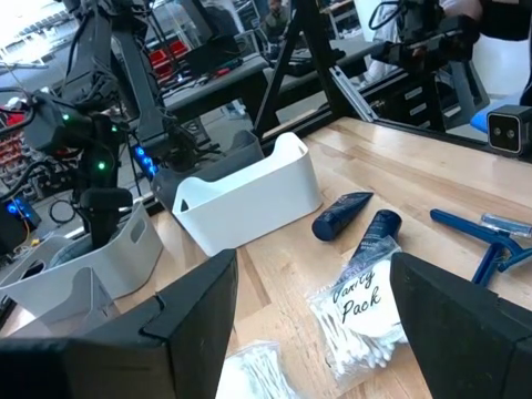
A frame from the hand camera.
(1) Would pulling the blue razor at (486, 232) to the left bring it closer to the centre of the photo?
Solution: yes
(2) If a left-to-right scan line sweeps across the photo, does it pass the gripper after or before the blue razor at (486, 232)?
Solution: before
